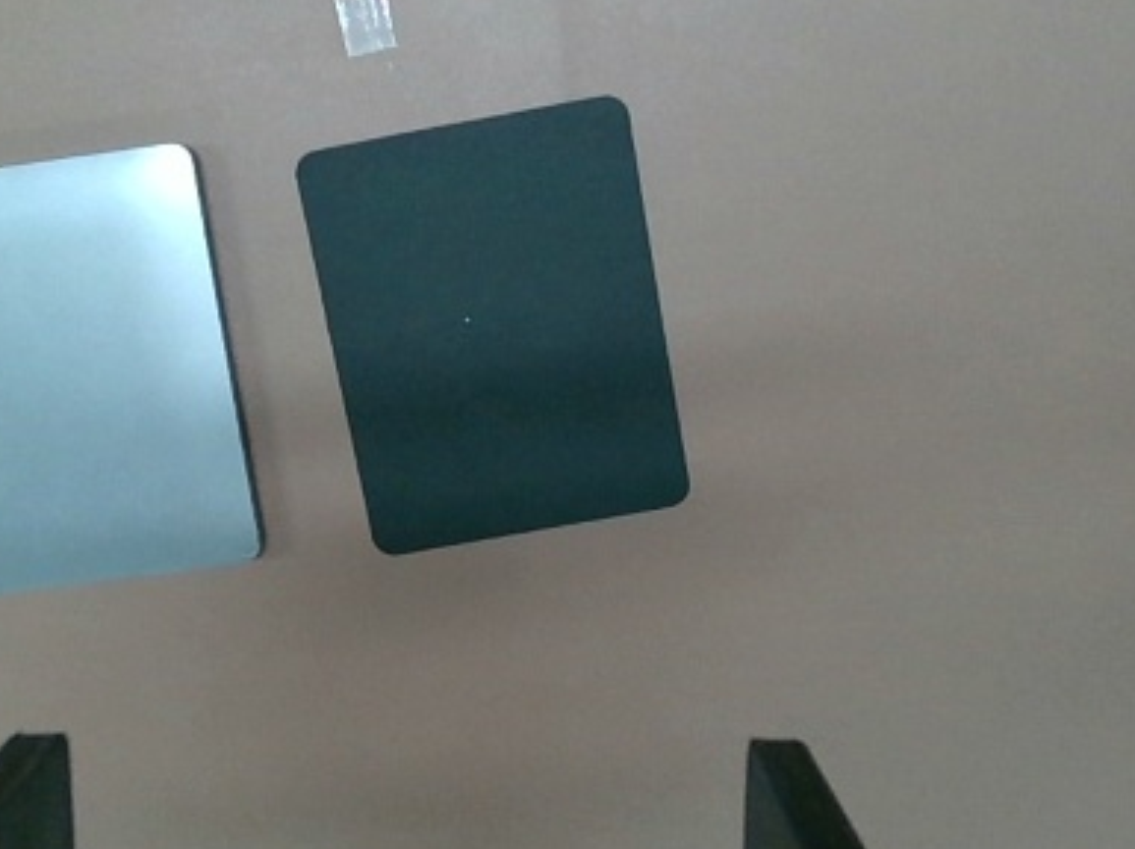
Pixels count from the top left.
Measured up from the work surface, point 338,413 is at 0.0 centimetres.
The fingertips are 41.3 centimetres off the work surface.
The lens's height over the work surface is 56.4 centimetres.
